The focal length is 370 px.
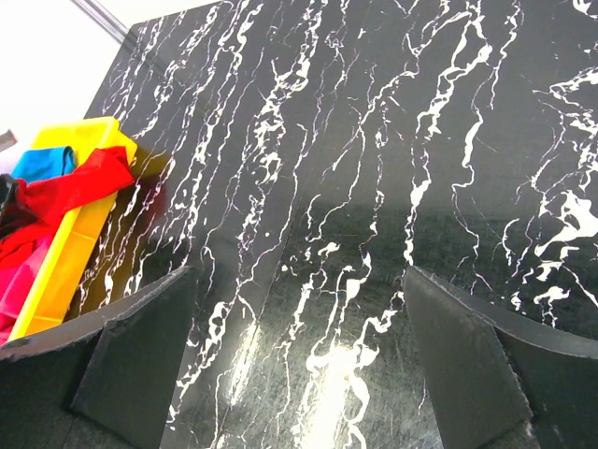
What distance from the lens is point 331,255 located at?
14.42 inches

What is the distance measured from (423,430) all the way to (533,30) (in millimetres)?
378

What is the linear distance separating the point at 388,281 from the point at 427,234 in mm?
55

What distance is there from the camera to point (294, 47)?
0.511 m

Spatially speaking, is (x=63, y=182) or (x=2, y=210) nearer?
(x=2, y=210)

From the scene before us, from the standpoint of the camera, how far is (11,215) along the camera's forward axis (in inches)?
18.83

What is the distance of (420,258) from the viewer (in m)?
0.323

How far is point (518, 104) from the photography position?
1.087 feet

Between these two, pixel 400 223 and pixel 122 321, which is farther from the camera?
pixel 400 223

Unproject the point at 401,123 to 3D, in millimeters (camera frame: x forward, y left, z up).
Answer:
(383, -103, 110)

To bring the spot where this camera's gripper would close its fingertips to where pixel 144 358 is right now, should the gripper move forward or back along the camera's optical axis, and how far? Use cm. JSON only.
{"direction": "back", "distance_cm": 4.8}

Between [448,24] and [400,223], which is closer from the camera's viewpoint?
[400,223]

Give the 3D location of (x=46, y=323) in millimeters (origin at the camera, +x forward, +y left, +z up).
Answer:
(507, 360, -132)

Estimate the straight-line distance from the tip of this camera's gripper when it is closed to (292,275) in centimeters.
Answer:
23.1

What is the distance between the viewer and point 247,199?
44.7 centimetres

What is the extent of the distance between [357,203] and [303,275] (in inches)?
3.61

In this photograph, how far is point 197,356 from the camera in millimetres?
398

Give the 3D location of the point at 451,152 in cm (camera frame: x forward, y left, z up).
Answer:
(34.6, -14.1, 7.3)

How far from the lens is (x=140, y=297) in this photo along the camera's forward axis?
10.8cm

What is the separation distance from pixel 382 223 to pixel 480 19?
24.6 centimetres

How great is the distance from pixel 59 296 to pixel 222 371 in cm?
30.6

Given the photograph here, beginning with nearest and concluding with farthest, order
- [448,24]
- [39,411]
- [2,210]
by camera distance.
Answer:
[39,411] < [448,24] < [2,210]

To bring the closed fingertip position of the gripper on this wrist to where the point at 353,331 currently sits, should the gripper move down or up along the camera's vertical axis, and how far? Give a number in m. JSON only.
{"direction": "down", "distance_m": 0.073}

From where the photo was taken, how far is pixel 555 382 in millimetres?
61

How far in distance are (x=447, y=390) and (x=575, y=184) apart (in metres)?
0.262

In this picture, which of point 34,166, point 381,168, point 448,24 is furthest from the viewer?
point 34,166

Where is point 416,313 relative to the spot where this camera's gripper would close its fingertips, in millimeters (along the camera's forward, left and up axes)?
(-13, -44, -12)
